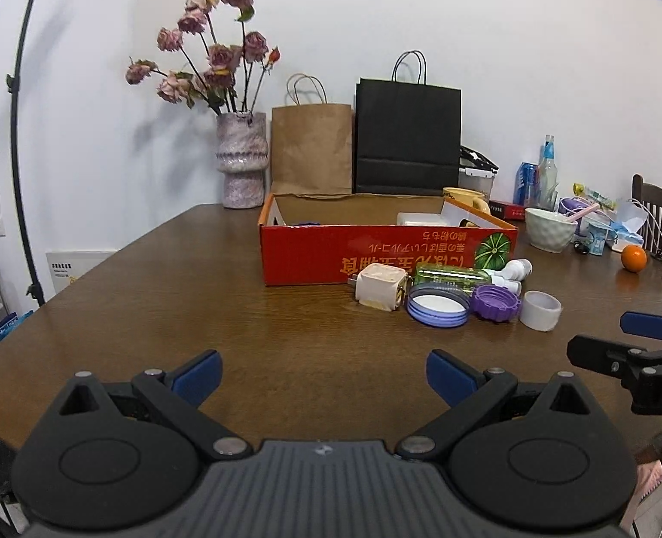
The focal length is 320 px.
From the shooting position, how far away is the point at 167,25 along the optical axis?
2.119ft

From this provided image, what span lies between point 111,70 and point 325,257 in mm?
977

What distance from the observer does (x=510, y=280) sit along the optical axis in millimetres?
327

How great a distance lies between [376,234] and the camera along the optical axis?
34.1 centimetres

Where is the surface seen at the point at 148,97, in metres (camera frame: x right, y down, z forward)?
(-0.532, -0.507, 0.732)

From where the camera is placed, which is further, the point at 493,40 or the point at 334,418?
the point at 493,40

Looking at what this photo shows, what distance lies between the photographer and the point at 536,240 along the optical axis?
531 millimetres

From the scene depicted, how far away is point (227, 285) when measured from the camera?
355 millimetres

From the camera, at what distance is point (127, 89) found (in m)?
0.715

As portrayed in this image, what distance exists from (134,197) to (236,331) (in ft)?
2.716

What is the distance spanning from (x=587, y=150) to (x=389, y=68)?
0.711 meters

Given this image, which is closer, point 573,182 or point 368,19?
point 368,19

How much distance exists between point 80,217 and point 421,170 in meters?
1.099

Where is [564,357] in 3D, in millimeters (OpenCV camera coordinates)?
(215, 80, 229)

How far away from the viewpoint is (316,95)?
744mm

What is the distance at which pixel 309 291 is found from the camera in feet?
1.132

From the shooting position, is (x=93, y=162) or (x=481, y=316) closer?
(x=481, y=316)

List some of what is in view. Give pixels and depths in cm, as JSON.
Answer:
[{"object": "red cardboard box", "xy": [370, 257], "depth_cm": 35.1}]
